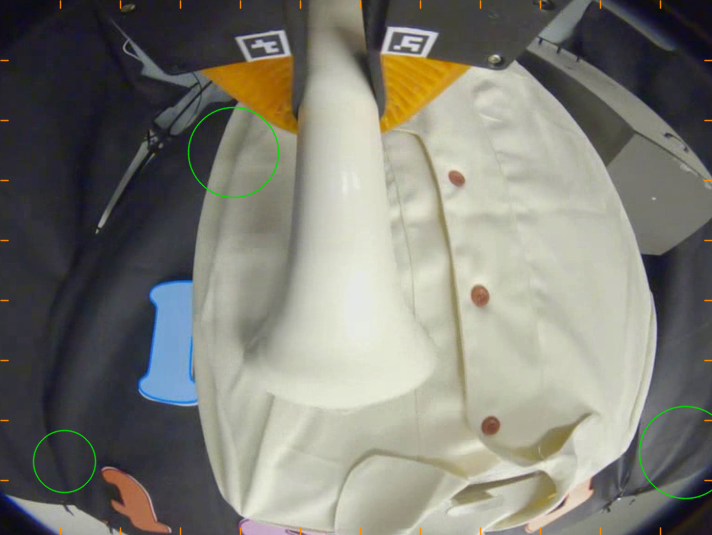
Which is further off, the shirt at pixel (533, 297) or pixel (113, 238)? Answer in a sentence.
Pixel (113, 238) is the farther one.
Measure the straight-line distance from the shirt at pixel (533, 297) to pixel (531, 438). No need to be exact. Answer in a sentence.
That's roughly 11 cm.
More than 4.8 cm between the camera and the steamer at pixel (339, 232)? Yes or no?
Yes
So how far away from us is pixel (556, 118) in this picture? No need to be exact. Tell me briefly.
24 cm, roughly.
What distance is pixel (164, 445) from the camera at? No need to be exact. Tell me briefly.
Roughly 43 cm.
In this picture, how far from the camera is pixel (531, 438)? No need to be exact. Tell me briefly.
14 cm, roughly.
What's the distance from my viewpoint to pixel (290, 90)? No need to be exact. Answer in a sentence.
Pixel (290, 90) sits about 9 cm away.
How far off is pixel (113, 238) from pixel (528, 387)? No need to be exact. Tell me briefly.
Around 86 cm, point to point.
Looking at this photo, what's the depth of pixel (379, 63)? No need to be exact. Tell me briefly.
Somewhere near 7 cm.
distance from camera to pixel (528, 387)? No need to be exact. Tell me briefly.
16 cm from the camera.
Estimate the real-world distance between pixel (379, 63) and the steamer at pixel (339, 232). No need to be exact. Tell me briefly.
About 7 cm.
